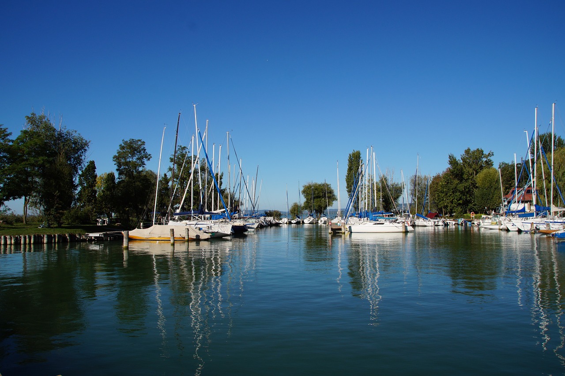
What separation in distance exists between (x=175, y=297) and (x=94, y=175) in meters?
51.1

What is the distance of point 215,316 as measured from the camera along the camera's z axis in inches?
539

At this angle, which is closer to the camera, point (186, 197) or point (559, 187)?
point (559, 187)

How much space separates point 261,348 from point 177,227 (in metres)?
37.2

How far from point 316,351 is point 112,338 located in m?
5.90

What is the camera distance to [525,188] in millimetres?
54969

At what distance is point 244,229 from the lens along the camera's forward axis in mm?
63906

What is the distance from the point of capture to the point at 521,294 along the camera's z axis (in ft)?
54.7

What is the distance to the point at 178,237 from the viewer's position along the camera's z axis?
46094mm

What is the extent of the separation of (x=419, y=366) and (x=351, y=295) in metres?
7.55

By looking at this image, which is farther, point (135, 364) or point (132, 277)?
point (132, 277)

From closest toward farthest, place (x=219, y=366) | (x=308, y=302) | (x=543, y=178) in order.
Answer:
1. (x=219, y=366)
2. (x=308, y=302)
3. (x=543, y=178)

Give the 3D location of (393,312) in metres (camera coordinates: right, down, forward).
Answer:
(3.86, 4.33, 14.01)

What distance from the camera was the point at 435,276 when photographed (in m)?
21.1

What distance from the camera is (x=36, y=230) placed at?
49.6m

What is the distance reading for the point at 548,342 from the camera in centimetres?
1079

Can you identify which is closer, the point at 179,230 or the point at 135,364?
the point at 135,364

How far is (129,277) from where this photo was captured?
2194 centimetres

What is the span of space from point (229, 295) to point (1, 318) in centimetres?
808

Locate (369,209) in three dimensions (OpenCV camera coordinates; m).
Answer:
(16.18, 3.93, 74.44)

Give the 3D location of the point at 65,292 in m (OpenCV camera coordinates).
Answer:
(-9.76, 4.71, 18.05)

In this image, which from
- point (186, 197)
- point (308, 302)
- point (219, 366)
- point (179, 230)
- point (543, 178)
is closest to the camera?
point (219, 366)

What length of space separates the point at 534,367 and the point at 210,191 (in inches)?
2757
